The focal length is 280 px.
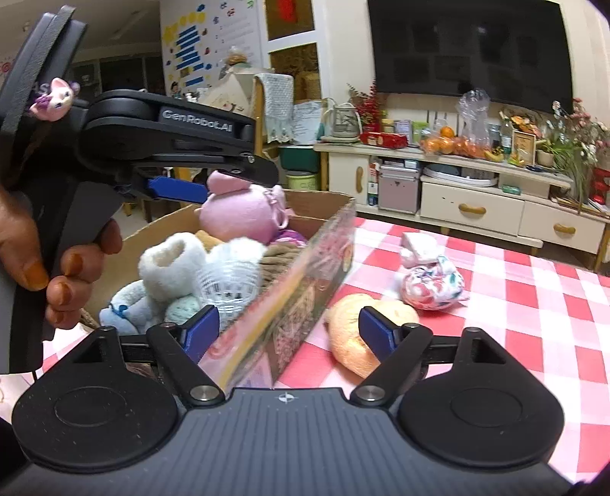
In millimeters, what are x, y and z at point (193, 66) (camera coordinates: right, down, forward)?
(-862, -1606, 2118)

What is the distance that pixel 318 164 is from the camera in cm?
156.8

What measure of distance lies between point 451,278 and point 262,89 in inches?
53.95

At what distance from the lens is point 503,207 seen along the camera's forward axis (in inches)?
39.57

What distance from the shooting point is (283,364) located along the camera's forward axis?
0.812 ft

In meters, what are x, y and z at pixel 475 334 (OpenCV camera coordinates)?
(0.061, 0.029, 0.076)

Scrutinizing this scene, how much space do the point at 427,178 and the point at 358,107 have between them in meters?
0.562

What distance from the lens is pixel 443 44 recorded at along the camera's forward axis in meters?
1.014

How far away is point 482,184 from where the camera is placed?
1050 mm

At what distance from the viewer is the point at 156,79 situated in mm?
2905

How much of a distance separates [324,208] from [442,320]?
8.39 inches

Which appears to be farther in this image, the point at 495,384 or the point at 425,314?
the point at 425,314

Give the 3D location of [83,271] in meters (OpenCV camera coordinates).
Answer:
(-0.111, 0.014, 0.126)

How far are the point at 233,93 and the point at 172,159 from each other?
1.438 meters

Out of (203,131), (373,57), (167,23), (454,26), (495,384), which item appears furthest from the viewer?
(167,23)

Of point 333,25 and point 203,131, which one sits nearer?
point 203,131

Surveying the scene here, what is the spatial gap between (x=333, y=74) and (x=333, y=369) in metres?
1.691

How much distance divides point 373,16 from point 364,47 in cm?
20.7

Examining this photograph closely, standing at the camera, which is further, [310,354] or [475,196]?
[475,196]

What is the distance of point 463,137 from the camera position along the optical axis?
3.434 feet

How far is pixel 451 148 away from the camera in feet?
3.499

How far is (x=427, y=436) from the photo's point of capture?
0.042 m

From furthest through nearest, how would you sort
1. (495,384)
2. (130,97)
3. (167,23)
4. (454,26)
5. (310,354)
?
(167,23), (454,26), (310,354), (130,97), (495,384)
